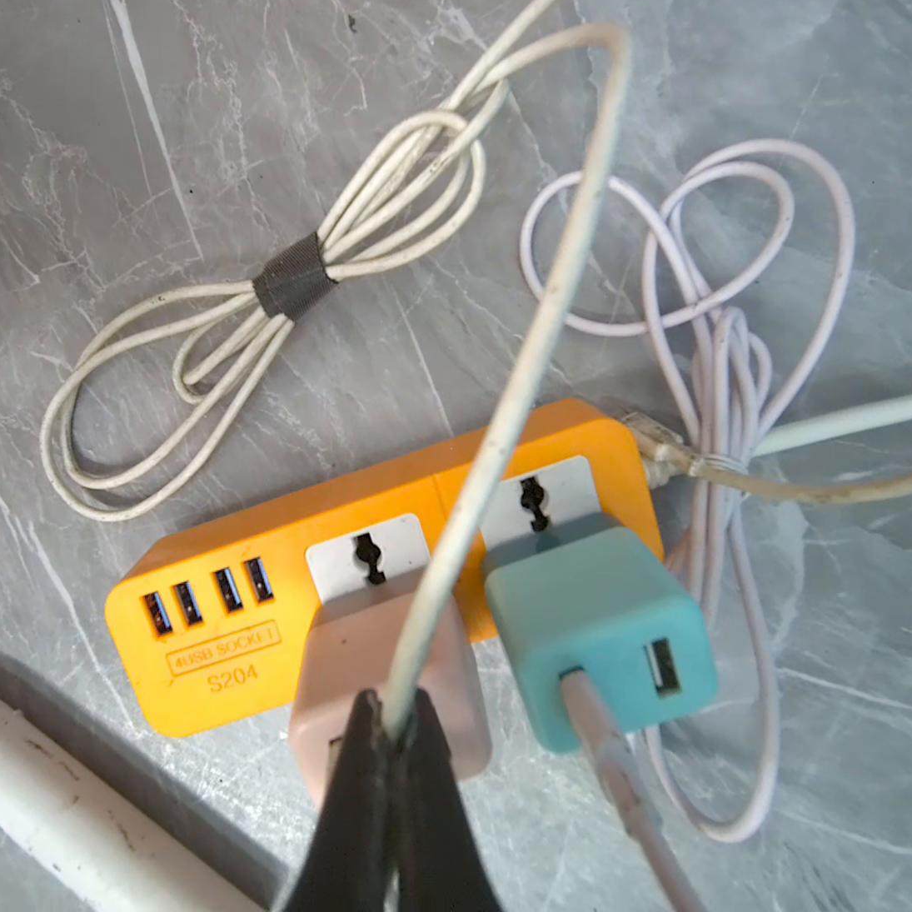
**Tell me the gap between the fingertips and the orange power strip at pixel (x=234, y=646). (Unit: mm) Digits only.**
85

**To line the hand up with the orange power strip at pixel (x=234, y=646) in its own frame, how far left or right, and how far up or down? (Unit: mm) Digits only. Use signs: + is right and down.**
-47, 46

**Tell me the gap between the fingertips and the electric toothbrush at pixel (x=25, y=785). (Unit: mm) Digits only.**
159

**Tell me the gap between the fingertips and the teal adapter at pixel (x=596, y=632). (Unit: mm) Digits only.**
48

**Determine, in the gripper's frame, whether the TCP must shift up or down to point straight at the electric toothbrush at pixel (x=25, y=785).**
down

